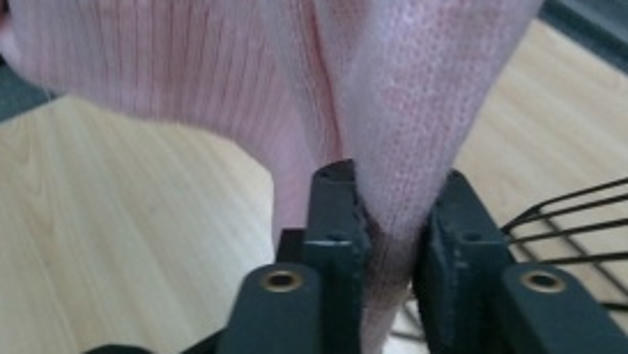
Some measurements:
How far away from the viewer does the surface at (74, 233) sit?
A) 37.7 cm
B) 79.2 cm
A) 37.7 cm
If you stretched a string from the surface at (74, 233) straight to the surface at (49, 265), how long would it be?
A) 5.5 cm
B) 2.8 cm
B) 2.8 cm
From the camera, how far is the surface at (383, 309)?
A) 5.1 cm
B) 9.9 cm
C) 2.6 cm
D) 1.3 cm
B) 9.9 cm
